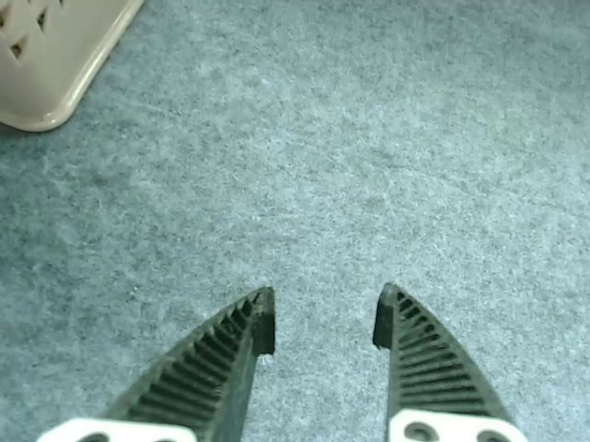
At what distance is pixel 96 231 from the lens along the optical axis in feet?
0.644

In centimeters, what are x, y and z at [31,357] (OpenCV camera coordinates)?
(-11.5, 5.7, 17.4)

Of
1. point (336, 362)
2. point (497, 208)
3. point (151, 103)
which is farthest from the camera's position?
point (497, 208)

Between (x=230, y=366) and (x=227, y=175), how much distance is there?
0.458 ft

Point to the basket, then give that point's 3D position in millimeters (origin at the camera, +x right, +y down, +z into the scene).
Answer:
[46, 64], at (-115, -69, 184)

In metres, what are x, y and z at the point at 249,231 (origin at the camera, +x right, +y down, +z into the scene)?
(-0.030, 0.005, 0.213)

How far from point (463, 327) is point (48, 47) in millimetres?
240

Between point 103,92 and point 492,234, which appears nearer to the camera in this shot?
point 103,92

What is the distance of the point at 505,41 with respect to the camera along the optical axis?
1.005 ft

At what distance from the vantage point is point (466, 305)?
227mm

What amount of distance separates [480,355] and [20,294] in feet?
0.727

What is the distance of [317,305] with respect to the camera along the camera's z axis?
209 mm

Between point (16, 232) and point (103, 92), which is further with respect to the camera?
point (103, 92)

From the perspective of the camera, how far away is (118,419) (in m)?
0.075

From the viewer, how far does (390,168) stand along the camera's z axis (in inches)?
9.68

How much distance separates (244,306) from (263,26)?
20.2 cm

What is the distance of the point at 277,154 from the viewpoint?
0.232 metres

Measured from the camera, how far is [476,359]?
8.57 inches
